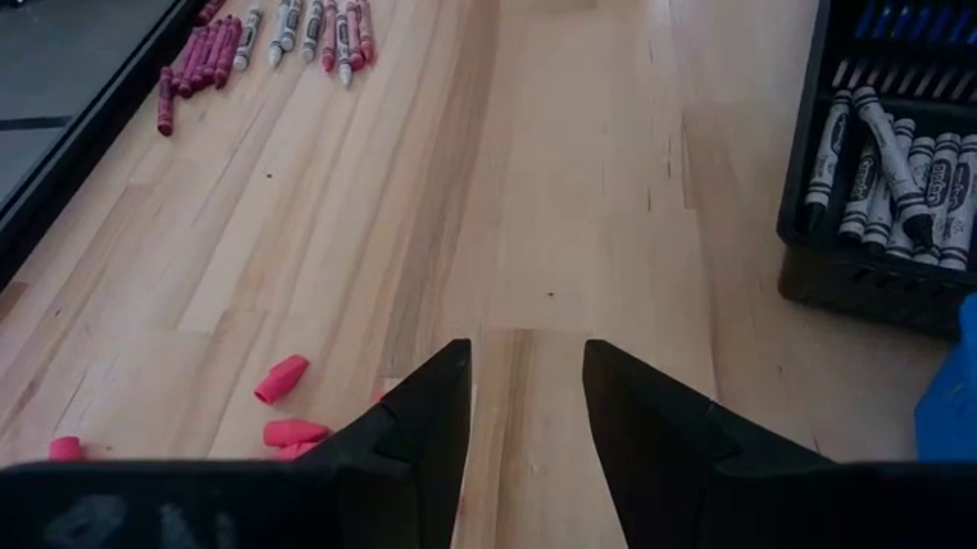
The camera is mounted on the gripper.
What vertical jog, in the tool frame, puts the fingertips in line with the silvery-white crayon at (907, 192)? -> up by 2.1 centimetres
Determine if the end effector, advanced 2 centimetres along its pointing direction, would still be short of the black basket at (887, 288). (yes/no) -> yes
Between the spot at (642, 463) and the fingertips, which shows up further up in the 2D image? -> the fingertips
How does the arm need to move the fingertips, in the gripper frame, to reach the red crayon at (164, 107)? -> left by 24.8 centimetres; up by 5.1 centimetres; forward by 27.7 centimetres
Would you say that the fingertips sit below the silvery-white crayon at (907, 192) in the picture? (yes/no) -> yes
